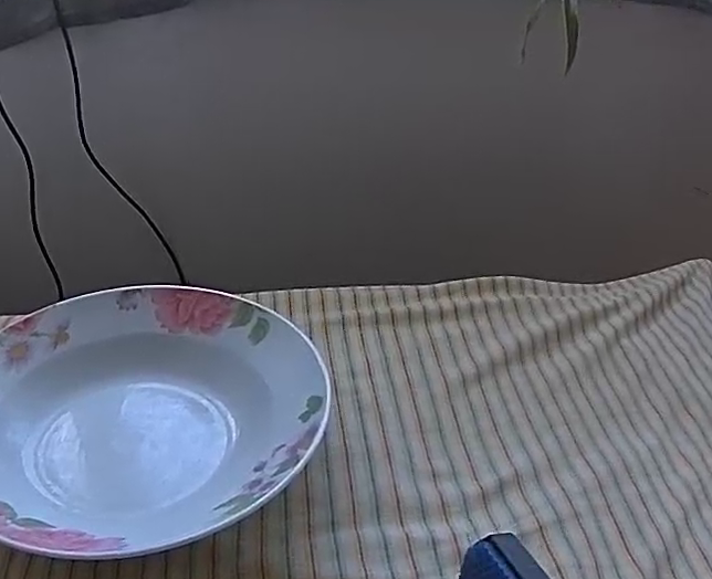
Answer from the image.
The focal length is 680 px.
Input: Which lies at the greater depth: the surface at [484, 429] or the surface at [396, 120]? Format: JSON
Output: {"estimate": "surface at [396, 120]"}
Input: Which sits in front relative to the camera, the surface at [168, 440] or the surface at [398, 175]? Format: JSON
Output: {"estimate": "surface at [168, 440]"}
Input: Which has the larger depth value, the surface at [14, 392] or the surface at [676, 377]? Format: JSON
Output: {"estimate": "surface at [676, 377]"}
Input: Give me the range from the camera to the surface at [199, 525]. I need it in cm. Format: JSON
Output: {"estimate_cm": 21.6}
Input: How far apart, point to point, are the surface at [14, 392] and the surface at [168, 440]? I need it in cm. Format: JSON
Output: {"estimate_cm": 8.0}
